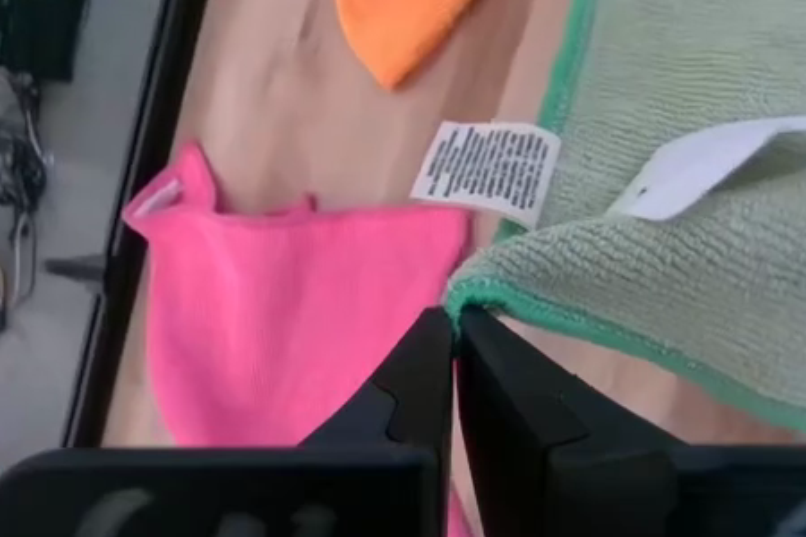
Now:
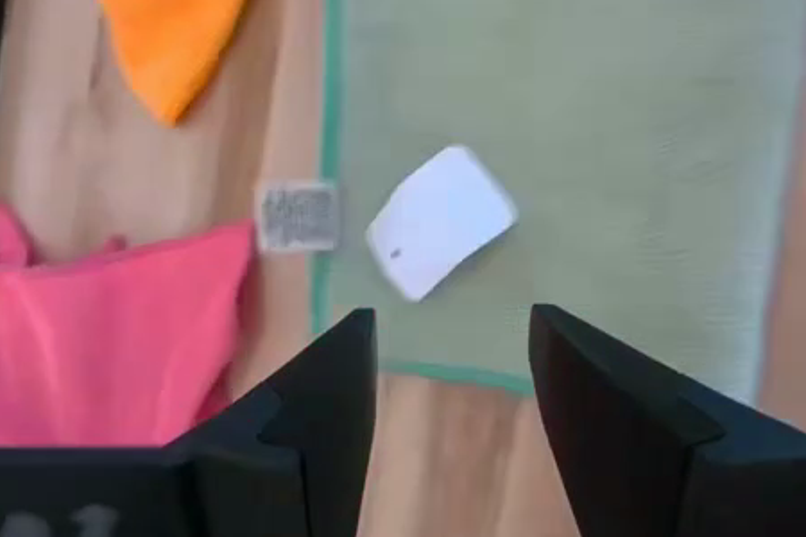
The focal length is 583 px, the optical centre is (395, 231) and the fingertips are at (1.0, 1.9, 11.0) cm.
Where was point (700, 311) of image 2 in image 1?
out of view
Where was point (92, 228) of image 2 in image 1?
[283, 181]
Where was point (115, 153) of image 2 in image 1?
[319, 108]
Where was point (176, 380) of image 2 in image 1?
[361, 354]
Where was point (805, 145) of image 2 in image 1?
out of view
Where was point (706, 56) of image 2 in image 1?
out of view
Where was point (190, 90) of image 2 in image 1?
[415, 55]
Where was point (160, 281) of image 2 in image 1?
[356, 248]
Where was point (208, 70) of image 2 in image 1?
[439, 36]
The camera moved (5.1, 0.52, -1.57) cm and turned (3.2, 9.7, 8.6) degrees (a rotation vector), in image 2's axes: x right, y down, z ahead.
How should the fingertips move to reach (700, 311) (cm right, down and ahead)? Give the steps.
In image 1: out of view, so can't triangulate
Depth by eye ≈ 17.4 cm
Right of the camera = (x - centre x) * depth / focal length = (700 - 395) * 17.4 / 583 = 9.1 cm
Down from the camera = (y - centre y) * depth / focal length = (311 - 231) * 17.4 / 583 = 2.4 cm
Offset = (right, down, depth) - fingertips = (9.1, 2.4, 17.4) - (1.0, 1.9, 11.0) = (8.1, 0.5, 6.4) cm
Between the fingers? no
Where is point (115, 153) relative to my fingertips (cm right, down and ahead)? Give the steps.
In image 1: (319, 108)
Lens distortion: small
Without the rotation = (319, 108) rotated by (-3.2, -9.7, -8.6) degrees = (201, 158)
Shift in x = 201 - 115 = 86 px
Pixels from centre = 201 - 395 = -194 px
Depth = (focal length * move right - pixels from centre * move ahead) / shift = (583 * 5.1 - (-194) * (-1.57)) / 86 = (2973.3 - 304.58) / 86 = 2668.72 / 86 = 31.0 cm
Right of the camera ≈ -15.0 cm
Down from the camera ≈ -4.2 cm
Offset = (right, down, depth) - fingertips = (-15.0, -4.2, 31.0) - (1.0, 1.9, 11.0) = (-16.0, -6.1, 20.0) cm
Between the fingers? no
